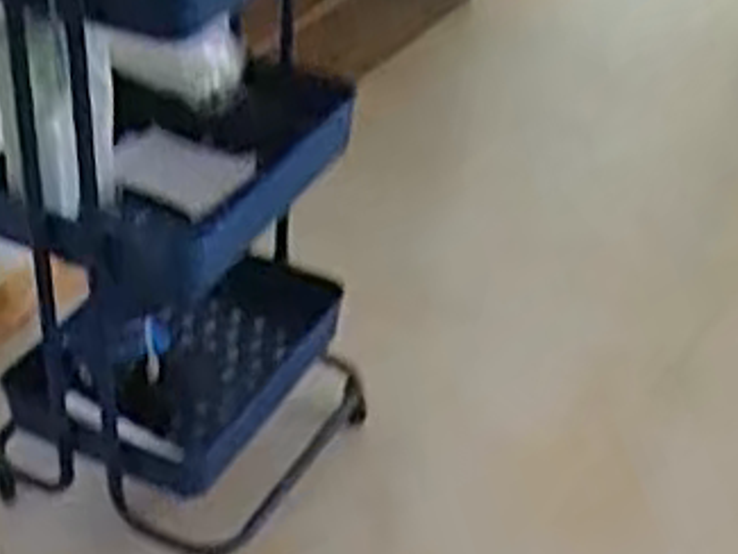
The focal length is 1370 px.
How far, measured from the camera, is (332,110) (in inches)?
55.47

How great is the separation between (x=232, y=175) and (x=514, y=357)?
0.705 meters

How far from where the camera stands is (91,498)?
5.124 ft

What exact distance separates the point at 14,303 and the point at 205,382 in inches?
13.43

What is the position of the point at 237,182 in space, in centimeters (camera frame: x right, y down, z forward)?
(-13.8, -9.8, 143.7)

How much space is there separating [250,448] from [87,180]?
0.381 meters

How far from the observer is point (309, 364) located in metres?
1.655

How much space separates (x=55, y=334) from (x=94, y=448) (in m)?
0.175

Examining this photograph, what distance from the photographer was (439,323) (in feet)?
6.667

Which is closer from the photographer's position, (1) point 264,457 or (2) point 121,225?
(2) point 121,225

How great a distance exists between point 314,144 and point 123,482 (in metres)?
0.447

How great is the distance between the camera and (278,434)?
159.6 centimetres

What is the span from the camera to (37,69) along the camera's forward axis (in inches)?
49.22

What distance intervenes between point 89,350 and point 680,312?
0.889 m

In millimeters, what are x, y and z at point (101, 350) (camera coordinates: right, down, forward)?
(-323, 88, 1629)

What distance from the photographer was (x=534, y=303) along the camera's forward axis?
2065mm

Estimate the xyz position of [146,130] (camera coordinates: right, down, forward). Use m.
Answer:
(-0.252, -0.167, 1.553)

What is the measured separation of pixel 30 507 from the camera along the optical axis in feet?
5.222

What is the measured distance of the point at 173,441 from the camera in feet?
4.960

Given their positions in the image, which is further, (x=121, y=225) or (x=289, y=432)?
(x=289, y=432)
